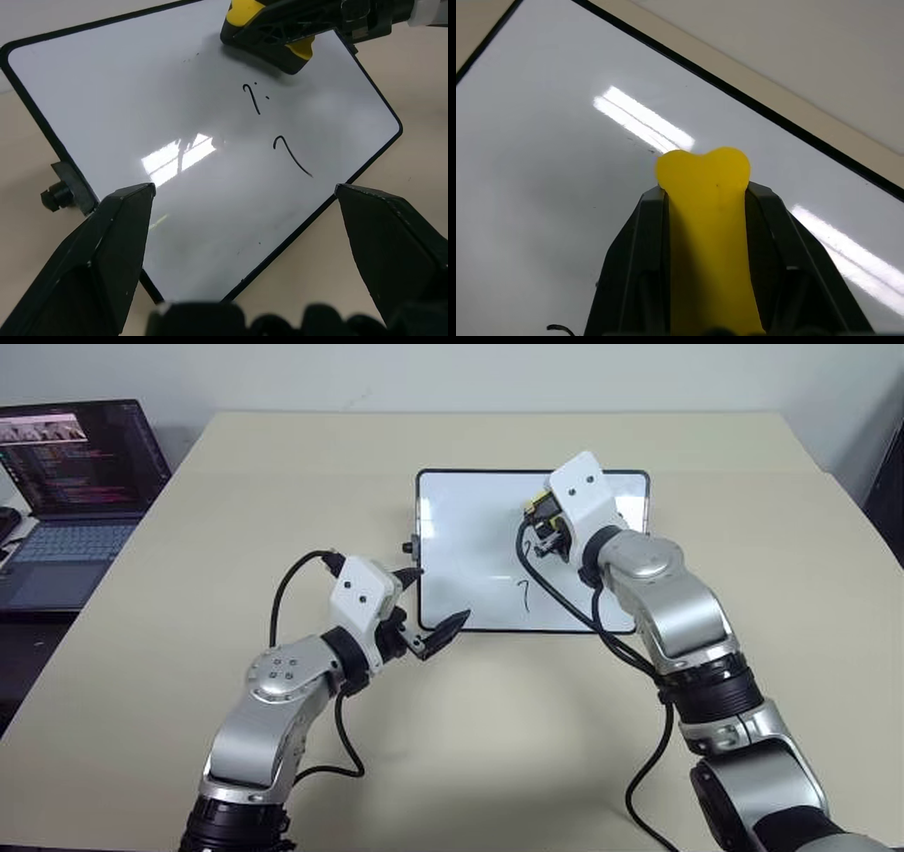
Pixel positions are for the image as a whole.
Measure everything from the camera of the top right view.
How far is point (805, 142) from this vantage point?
11.9 centimetres

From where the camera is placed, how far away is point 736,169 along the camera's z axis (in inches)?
3.60

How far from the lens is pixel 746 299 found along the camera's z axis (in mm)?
82

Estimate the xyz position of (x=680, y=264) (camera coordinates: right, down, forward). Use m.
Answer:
(0.001, 0.030, 0.086)

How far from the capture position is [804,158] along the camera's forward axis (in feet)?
0.383

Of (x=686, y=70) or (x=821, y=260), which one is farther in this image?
(x=686, y=70)

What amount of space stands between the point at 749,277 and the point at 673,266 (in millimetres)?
24

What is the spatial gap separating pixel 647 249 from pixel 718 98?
0.272 feet

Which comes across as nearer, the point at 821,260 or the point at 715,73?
the point at 821,260

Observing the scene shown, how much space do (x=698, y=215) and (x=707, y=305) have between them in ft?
0.086

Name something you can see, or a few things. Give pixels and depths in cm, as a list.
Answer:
- eraser (709, 230): 8.8 cm

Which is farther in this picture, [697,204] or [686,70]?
[686,70]

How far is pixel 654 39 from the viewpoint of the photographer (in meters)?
0.134

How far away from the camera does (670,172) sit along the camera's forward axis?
9.1 centimetres

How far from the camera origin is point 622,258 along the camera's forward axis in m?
0.065

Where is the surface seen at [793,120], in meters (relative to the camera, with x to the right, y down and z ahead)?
(0.051, -0.021, 0.121)

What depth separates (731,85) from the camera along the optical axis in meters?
0.127

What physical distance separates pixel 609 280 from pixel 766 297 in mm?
40
